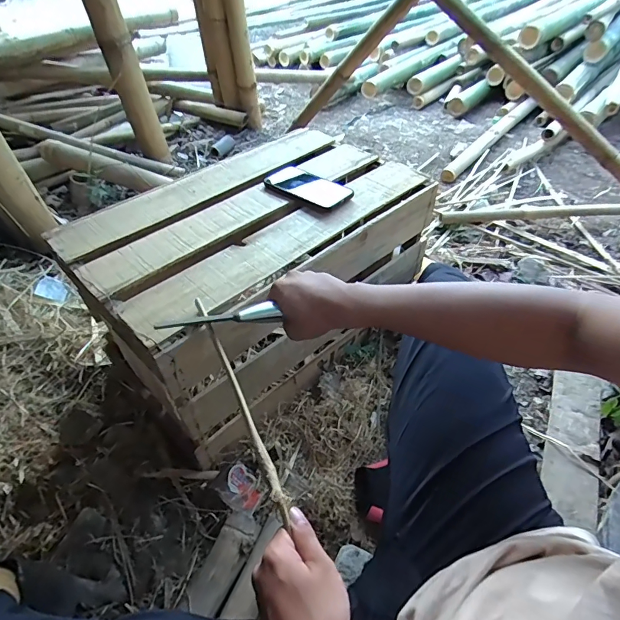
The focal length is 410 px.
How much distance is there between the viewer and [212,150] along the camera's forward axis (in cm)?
166.6

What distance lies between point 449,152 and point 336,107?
2.204 feet

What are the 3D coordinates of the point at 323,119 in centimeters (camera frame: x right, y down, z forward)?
(6.7, -91.3, 198.6)

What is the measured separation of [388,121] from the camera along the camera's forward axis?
193.7 centimetres

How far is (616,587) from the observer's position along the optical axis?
0.785 feet

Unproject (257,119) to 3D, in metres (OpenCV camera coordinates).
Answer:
(-0.226, -0.822, 1.789)

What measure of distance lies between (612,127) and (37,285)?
2117mm

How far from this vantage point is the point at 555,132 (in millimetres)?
1512

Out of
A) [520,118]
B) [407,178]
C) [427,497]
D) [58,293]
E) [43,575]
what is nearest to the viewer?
[427,497]

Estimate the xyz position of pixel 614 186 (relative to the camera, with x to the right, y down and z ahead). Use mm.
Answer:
(992, -400, 1347)

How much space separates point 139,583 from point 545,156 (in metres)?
1.77

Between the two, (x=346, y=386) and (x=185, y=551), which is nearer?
(x=185, y=551)

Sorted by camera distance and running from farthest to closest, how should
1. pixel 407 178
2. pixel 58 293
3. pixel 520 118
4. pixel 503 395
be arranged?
pixel 520 118 > pixel 58 293 > pixel 407 178 > pixel 503 395

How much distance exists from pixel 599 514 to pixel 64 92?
2.35m

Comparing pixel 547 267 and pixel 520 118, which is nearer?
pixel 547 267

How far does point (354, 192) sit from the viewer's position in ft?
2.41

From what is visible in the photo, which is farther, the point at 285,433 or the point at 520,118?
the point at 520,118

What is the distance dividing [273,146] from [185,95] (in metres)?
1.27

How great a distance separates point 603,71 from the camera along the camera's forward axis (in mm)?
1770

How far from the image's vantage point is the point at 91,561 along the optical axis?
0.66 metres

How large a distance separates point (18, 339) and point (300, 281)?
0.78 m

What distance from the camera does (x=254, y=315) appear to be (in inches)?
19.79

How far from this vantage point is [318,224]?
2.209 feet
